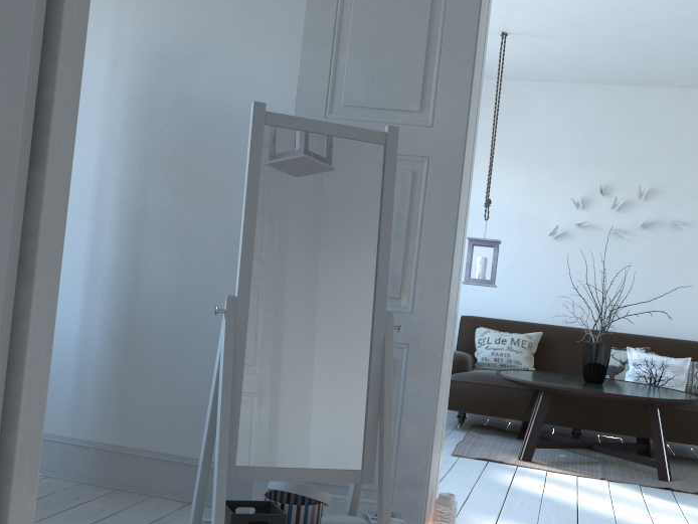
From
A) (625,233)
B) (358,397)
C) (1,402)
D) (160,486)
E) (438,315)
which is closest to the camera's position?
(1,402)

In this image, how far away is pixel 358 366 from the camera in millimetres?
2790

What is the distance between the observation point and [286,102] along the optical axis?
3.69 m

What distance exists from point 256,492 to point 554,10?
145 inches

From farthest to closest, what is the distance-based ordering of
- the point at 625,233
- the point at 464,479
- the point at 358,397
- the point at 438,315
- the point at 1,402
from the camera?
the point at 625,233 > the point at 464,479 > the point at 438,315 > the point at 358,397 > the point at 1,402

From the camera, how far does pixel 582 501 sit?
4.54m

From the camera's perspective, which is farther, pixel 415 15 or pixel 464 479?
pixel 464 479

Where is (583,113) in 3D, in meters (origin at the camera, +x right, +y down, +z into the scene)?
(1.90, -1.20, 7.29)

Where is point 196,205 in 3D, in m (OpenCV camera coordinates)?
(-0.64, -0.24, 3.76)

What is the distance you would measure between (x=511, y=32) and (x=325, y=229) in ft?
12.7

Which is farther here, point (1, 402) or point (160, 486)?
point (160, 486)

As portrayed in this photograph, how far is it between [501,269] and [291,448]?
4929mm

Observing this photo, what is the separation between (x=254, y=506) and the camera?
8.87 ft

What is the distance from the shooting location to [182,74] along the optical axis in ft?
12.5

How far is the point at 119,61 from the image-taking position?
3.89 m

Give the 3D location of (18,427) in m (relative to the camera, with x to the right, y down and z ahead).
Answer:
(-0.30, 0.15, 0.80)

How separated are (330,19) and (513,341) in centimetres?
398

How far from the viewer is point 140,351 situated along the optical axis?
12.4 feet

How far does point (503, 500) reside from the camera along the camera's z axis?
4.37 metres

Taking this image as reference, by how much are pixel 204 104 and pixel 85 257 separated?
2.78 ft

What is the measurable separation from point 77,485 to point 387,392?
168 cm

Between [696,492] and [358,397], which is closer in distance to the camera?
[358,397]

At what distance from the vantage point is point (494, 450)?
18.8ft
